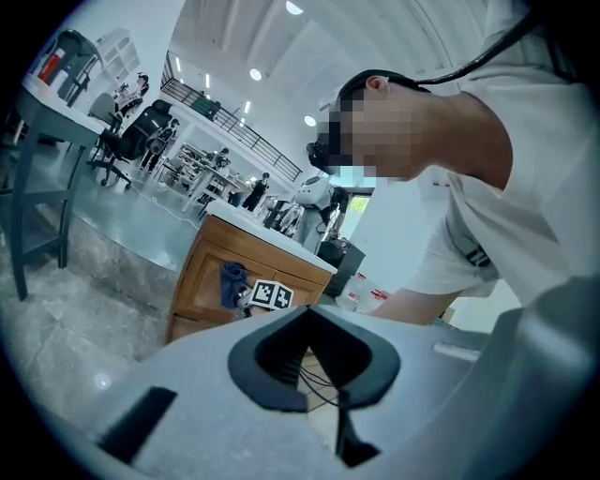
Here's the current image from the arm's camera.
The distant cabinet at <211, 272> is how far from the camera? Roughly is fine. About 393 millimetres.
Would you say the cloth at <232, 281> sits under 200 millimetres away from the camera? Nope.
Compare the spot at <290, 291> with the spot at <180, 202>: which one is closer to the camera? The spot at <290, 291>.
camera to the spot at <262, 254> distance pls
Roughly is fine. About 464 millimetres.
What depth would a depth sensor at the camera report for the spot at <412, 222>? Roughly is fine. About 2267 millimetres.
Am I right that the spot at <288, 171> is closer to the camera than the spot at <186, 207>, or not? Nope.
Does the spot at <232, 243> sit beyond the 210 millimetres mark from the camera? Yep.
